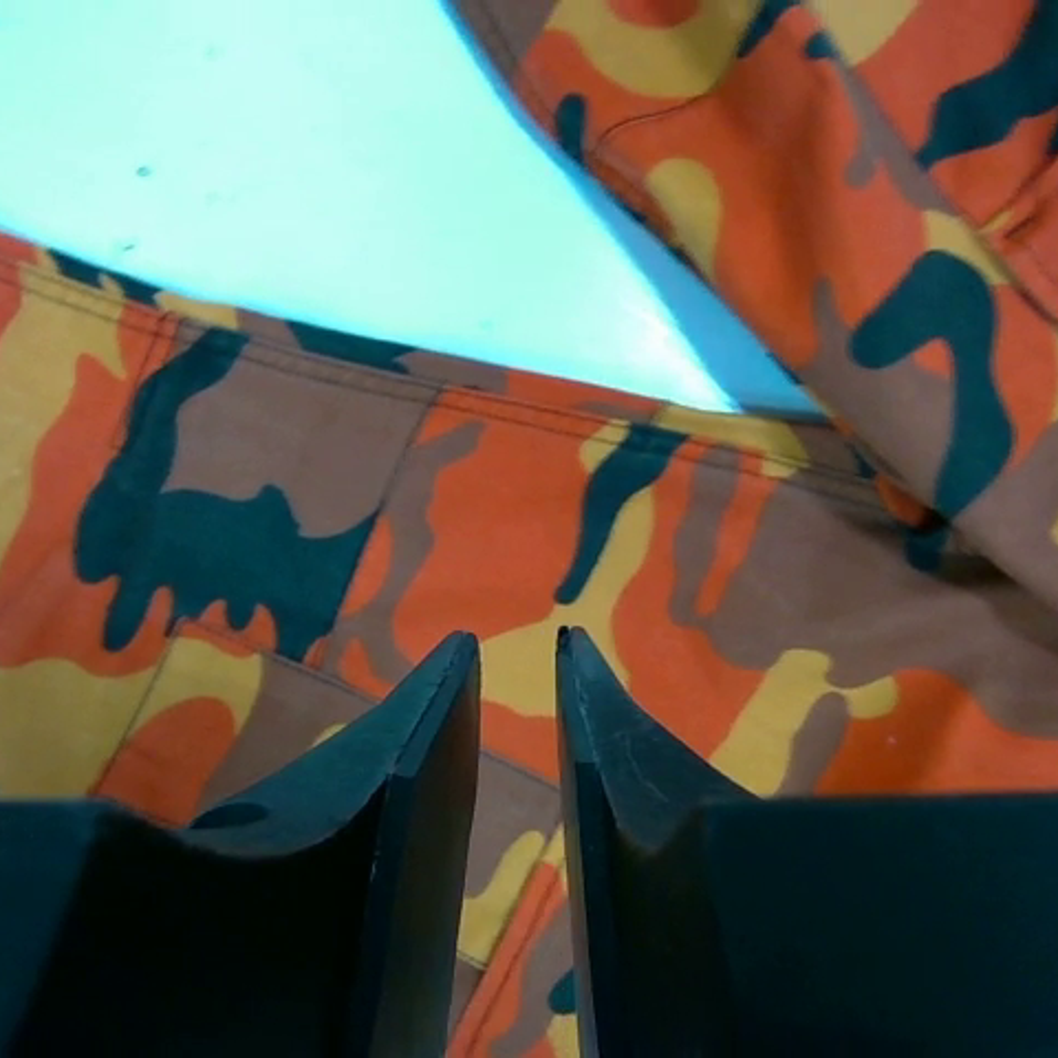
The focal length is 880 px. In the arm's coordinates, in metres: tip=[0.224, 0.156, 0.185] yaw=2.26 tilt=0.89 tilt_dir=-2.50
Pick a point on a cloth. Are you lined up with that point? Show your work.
Cloth: at (503, 488)
Where the gripper would land if lowered straight down: (514, 596)
Error right in the image: about -0.002 m
Error up in the image: about 0.037 m
Image right, in the arm's axes = (cos(yaw), sin(yaw)) = (cos(2.26), sin(2.26)) = (-0.636, 0.772)
Image up, in the arm's axes = (-sin(yaw), cos(yaw)) = (-0.772, -0.636)
Move = error right * image right + error up * image up = -0.002 * (-0.636, 0.772) + 0.037 * (-0.772, -0.636) = (-0.027, -0.025) m
Target = tip + move = (0.224, 0.156) + (-0.027, -0.025) = (0.197, 0.131) m
Distance to move = sqrt((-0.027)^2 + (-0.025)^2) = 0.037 m
Lined up (within 0.02 m)? 0.037 >= 0.02, so no
